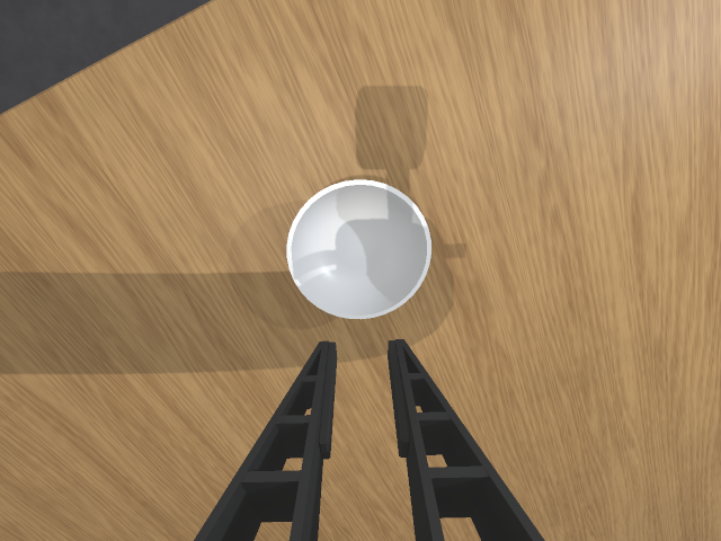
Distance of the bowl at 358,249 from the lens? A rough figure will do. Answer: 22 cm from the camera.
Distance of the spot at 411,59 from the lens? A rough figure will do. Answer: 19 cm from the camera.
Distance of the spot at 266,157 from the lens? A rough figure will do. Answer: 20 cm from the camera.
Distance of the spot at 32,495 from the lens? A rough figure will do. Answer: 29 cm from the camera.
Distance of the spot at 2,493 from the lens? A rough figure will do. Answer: 29 cm from the camera.
